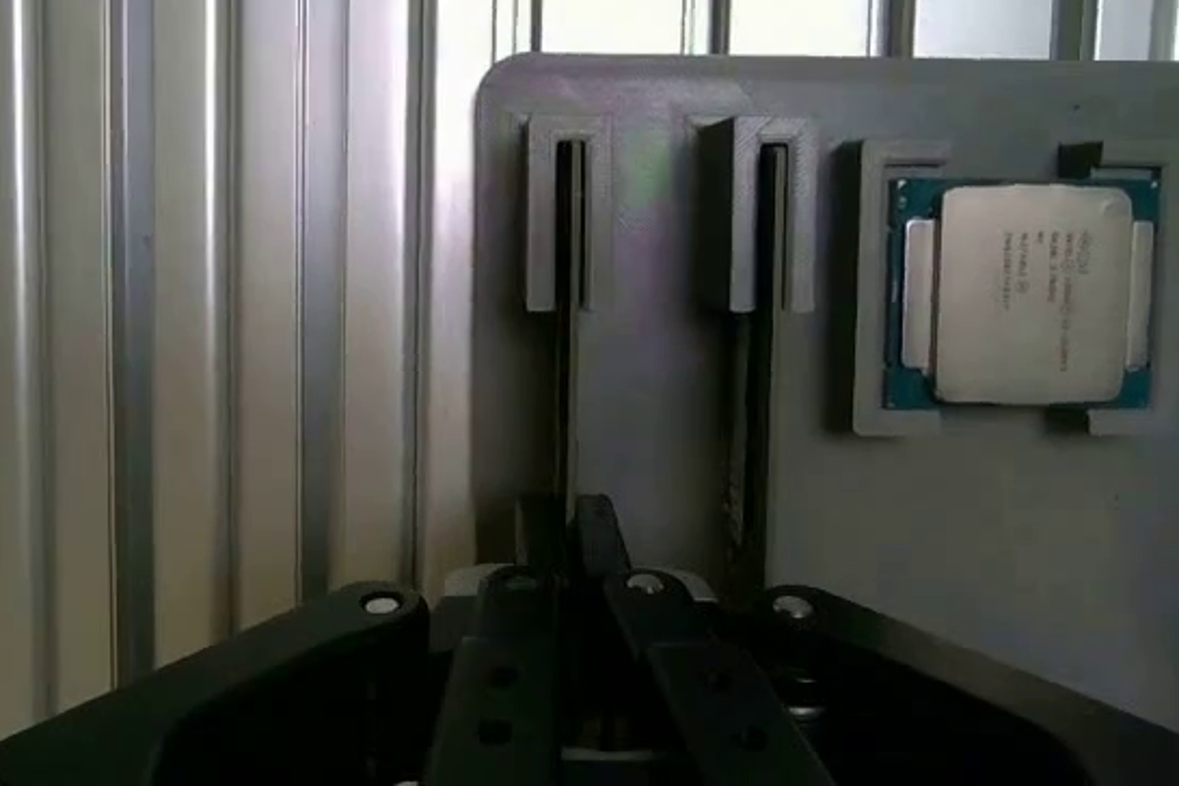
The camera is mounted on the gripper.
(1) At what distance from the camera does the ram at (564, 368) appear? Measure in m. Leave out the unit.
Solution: 0.168
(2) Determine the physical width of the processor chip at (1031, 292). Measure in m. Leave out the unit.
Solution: 0.038
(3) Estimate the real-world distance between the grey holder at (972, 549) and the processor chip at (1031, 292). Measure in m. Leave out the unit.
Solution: 0.057
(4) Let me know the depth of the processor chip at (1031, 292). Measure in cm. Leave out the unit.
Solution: 16.1
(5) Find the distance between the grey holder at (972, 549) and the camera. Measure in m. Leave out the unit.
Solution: 0.177
